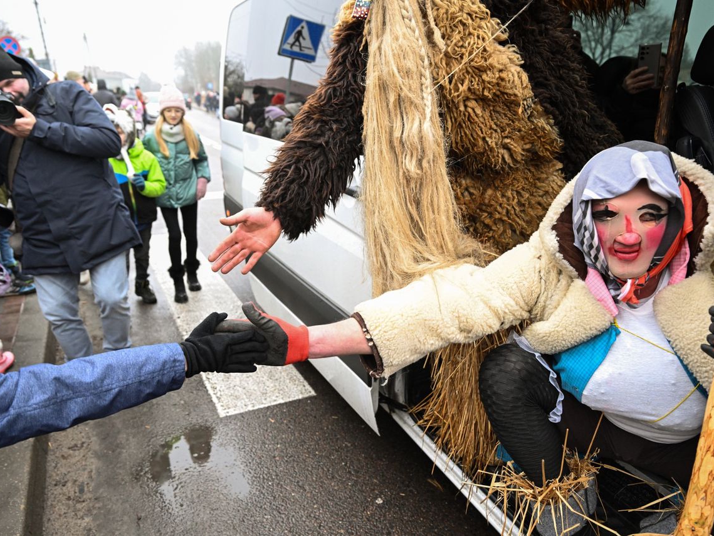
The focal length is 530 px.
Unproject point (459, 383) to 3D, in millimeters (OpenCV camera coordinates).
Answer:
(366, 411, 1885)

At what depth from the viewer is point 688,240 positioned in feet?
4.71

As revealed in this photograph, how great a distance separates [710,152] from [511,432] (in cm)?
139

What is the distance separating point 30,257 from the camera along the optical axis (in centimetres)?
266

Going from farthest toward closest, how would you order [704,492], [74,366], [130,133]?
[130,133] > [74,366] > [704,492]

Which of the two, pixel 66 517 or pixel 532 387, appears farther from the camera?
pixel 66 517

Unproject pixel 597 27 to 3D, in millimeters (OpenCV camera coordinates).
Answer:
(1170, -1169, 2588)

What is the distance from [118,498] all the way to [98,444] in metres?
0.51

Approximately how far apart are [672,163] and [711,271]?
1.03 feet

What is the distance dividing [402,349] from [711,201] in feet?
2.93

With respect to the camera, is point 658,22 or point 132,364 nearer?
point 132,364

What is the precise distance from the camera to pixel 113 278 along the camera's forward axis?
2.90 meters

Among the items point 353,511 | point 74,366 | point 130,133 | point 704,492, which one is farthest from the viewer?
point 130,133

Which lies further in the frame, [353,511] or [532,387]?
[353,511]

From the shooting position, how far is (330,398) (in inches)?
123

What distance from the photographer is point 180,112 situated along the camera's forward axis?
438cm

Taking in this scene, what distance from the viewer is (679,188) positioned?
1392 mm

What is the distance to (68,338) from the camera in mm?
2882

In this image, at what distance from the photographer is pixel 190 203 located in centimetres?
439

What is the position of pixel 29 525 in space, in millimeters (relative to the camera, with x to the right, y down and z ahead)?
(-1338, 1048, 2151)

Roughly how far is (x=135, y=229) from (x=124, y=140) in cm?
159

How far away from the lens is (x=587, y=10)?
2.03 meters

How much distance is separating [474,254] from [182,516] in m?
1.66
